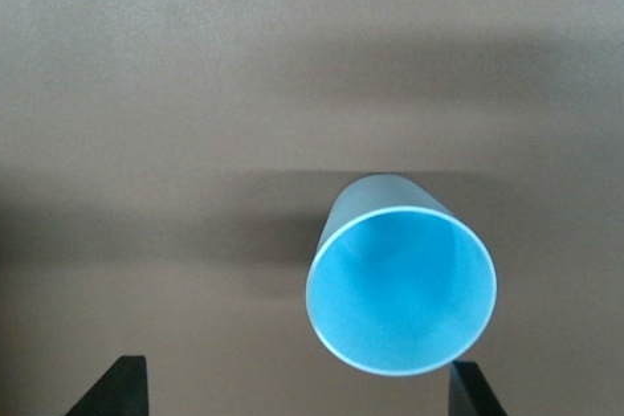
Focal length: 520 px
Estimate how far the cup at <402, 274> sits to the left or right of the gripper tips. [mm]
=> Right by 48 mm
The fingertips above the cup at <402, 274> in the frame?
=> No
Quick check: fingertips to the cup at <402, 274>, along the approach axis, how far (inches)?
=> 4.6 in
